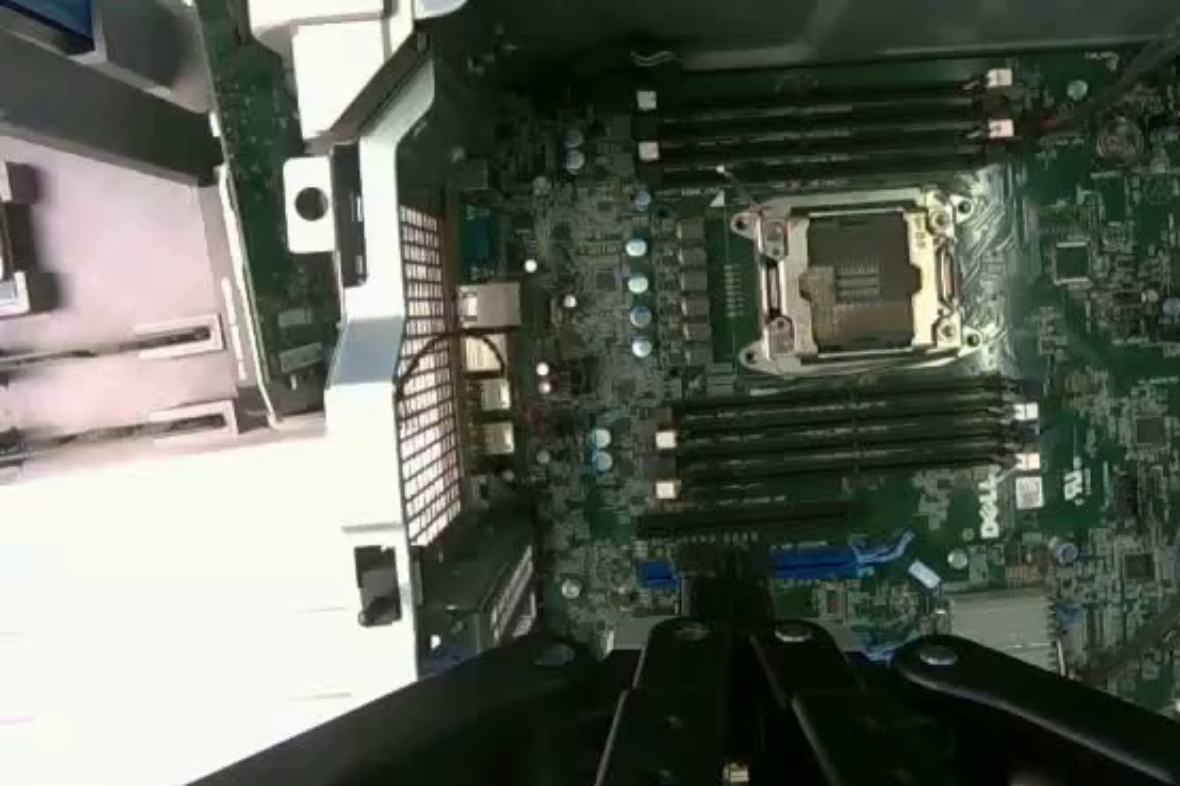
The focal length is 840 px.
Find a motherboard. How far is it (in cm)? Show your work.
Location: (855, 333)
Edge pixels: (817, 67), (839, 625)
Apparent span = √((839 − 817)² + (625 − 67)²) = 558 px
Physical span ≈ 23.7 cm
Depth = focal length × physical span / apparent span = 840 × 23.7 / 558 = 35.7 cm
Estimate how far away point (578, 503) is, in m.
0.36
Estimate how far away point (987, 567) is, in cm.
35.9
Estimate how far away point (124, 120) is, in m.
0.30
